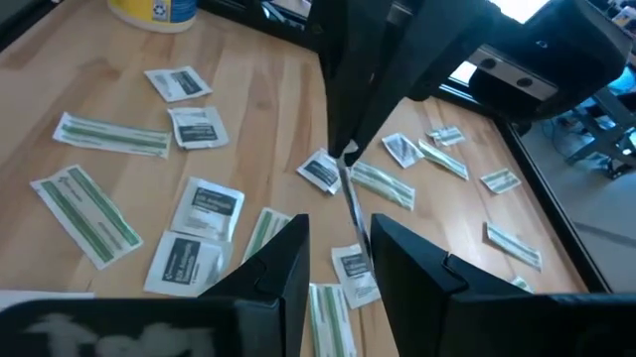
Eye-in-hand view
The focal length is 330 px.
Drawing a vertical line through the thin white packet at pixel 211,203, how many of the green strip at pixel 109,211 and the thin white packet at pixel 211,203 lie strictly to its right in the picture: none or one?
none

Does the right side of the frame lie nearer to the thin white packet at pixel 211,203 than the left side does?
no

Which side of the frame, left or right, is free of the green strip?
right

